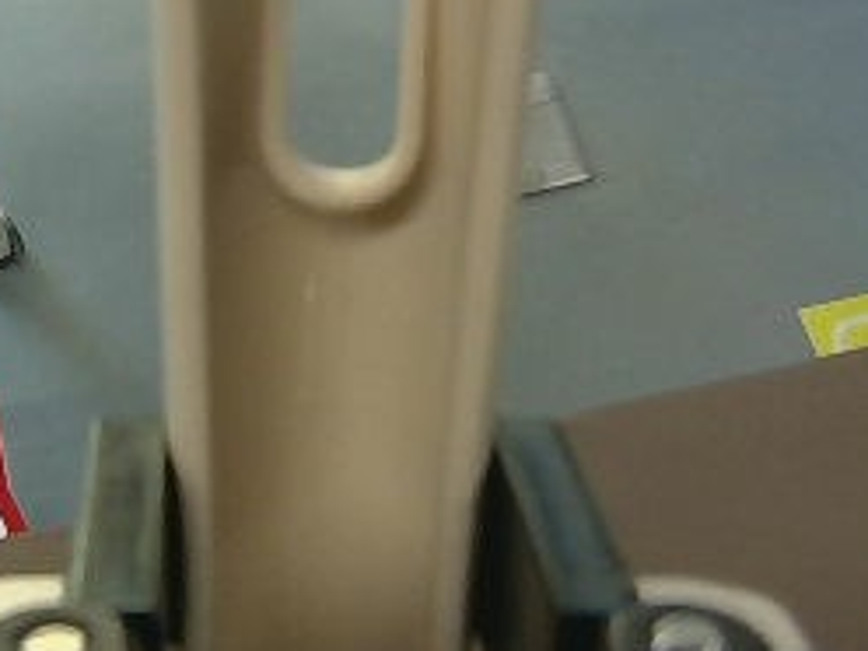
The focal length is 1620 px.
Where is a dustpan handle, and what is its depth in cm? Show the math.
Position in the image: (330, 292)
Endpoints: (162, 238), (509, 238)
Span in pixels = 509 − 162 = 347 px
Real span ≈ 2.9 cm
Distance = focal length × real span / span in pixels = 1620 × 2.9 / 347 = 13.5 cm
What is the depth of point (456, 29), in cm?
12.8
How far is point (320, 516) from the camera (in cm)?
14.6
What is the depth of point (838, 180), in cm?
138.2
